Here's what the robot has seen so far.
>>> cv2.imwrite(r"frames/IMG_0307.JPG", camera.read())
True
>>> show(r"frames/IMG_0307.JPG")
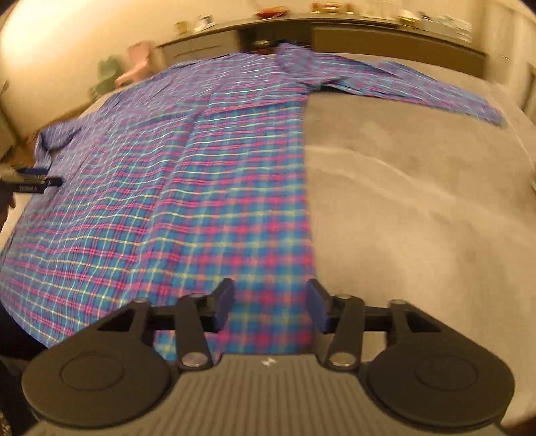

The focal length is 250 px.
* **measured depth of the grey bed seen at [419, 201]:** 0.191 meters
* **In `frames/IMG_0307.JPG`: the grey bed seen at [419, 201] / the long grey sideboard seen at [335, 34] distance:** 1.456 meters
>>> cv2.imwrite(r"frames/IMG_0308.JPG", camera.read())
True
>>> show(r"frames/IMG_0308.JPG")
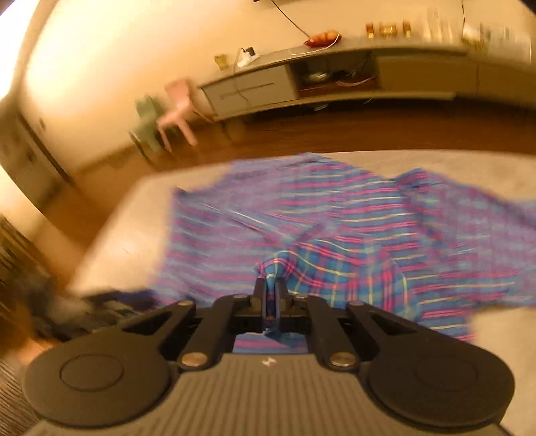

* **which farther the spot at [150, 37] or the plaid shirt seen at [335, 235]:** The spot at [150, 37]
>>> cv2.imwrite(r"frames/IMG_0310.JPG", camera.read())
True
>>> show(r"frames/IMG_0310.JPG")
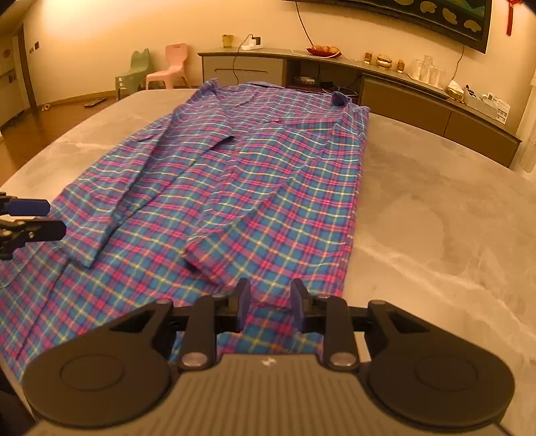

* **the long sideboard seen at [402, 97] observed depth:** 1.167 meters
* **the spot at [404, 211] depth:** 0.247 meters
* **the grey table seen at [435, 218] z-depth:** 0.241 meters
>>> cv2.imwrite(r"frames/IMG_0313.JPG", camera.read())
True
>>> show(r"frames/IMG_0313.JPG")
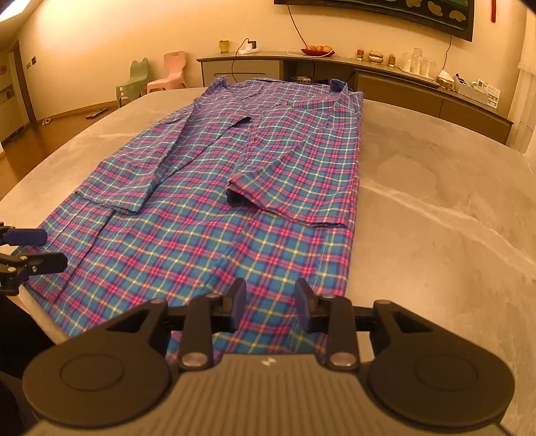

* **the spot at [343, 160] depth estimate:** 0.269 meters
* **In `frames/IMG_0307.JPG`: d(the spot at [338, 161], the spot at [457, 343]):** 0.208 meters
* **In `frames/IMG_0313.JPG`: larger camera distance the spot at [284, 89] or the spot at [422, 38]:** The spot at [422, 38]
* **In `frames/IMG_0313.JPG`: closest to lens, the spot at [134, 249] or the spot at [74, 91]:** The spot at [134, 249]
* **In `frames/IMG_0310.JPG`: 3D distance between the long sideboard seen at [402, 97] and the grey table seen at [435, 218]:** 1.330 meters
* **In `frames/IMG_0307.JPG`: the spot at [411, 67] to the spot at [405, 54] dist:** 1.091 meters
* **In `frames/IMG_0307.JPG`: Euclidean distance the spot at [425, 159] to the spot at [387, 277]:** 0.150 meters
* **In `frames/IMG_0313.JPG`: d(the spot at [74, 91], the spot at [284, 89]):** 3.626 meters
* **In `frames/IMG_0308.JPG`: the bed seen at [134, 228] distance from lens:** 0.470 meters
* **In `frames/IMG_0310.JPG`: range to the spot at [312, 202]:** 0.230 meters
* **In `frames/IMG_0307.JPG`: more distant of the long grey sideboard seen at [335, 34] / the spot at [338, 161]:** The long grey sideboard seen at [335, 34]
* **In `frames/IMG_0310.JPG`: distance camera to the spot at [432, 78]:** 1.152 meters
